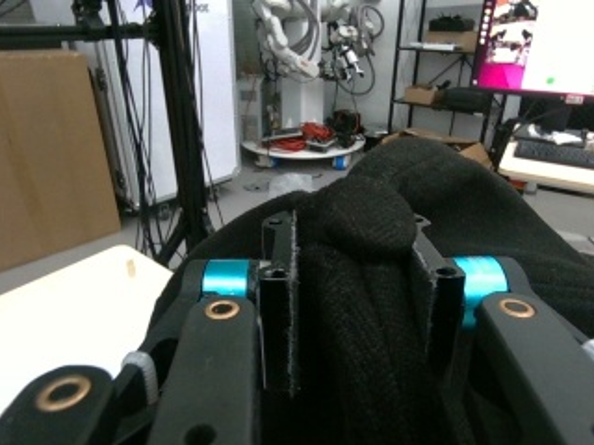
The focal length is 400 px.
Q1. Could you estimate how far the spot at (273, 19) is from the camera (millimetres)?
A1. 2615 millimetres

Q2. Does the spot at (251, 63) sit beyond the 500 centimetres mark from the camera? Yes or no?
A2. no

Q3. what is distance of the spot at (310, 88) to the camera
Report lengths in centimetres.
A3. 299.2 centimetres

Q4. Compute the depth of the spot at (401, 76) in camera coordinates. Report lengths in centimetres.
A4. 319.0 centimetres

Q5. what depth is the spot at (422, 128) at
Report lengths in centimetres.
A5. 312.0 centimetres

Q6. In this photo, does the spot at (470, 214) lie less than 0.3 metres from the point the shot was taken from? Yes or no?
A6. yes

